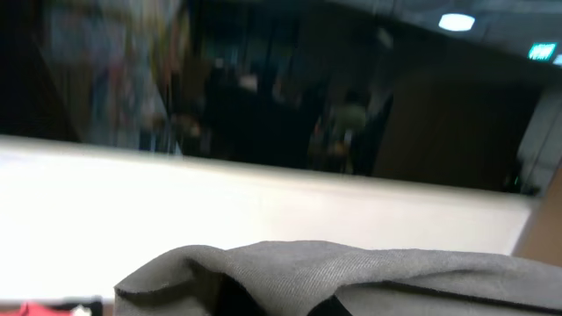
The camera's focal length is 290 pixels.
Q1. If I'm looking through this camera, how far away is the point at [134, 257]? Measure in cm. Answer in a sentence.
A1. The point at [134, 257] sits about 67.6 centimeters away.

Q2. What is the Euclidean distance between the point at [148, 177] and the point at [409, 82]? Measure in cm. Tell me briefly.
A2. 63.5 centimeters or so.

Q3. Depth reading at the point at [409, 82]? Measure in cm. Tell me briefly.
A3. Depth: 67.5 centimeters.

